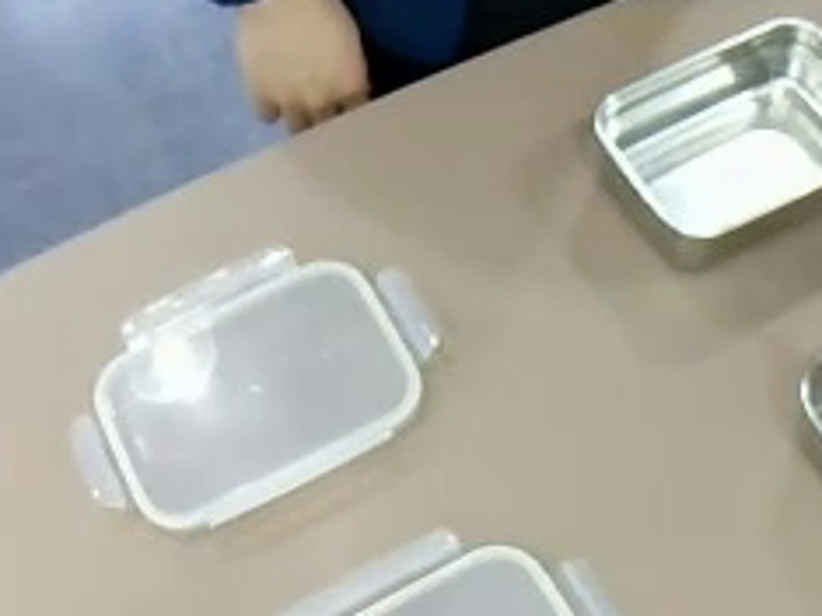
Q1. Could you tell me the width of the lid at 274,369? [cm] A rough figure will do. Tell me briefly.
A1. For the lid at 274,369, the width is 19cm.

